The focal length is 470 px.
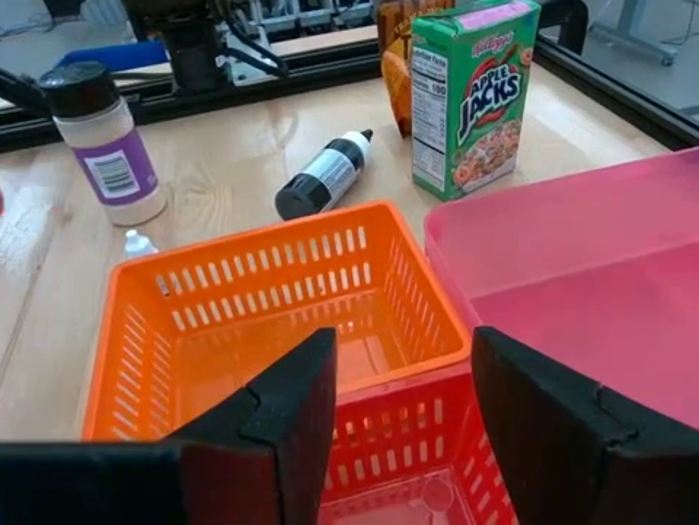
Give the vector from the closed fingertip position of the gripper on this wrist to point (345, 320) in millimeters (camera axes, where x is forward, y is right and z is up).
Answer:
(166, -15, -14)

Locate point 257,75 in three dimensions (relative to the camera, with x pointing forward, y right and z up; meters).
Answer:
(0.515, -0.100, 0.203)

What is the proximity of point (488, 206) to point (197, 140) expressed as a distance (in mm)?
328

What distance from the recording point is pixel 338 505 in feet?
0.65

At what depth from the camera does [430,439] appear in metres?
0.19

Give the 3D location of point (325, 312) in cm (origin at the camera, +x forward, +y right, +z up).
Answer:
(28.1, -1.4, -3.0)

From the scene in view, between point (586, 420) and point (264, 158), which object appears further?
point (264, 158)

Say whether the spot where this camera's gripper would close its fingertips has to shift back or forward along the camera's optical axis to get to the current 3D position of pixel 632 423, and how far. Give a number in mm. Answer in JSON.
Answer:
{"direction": "back", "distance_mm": 47}

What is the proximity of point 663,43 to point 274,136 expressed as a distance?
9.413 feet

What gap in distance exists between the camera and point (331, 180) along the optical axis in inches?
13.36

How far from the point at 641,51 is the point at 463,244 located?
9.506ft

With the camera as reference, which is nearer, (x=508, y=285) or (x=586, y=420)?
(x=586, y=420)

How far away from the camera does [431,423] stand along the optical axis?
0.19m

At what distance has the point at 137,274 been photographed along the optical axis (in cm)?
25.0

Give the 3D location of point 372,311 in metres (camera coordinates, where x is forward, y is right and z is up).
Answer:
(0.277, 0.013, -0.029)

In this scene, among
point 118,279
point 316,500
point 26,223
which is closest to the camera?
point 316,500

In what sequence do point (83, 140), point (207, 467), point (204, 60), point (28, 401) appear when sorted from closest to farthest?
point (207, 467)
point (28, 401)
point (83, 140)
point (204, 60)

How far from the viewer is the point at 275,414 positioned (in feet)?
0.21

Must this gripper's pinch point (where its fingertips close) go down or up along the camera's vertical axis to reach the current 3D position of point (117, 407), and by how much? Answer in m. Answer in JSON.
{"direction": "down", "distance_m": 0.040}

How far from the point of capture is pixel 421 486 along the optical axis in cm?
20.0

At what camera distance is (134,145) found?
34.1 centimetres

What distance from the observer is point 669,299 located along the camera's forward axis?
0.854 feet

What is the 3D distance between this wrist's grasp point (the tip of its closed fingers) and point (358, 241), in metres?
0.16

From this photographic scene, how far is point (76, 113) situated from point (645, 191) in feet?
1.15

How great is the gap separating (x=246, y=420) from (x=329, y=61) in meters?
0.55

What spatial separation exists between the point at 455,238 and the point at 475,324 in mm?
71
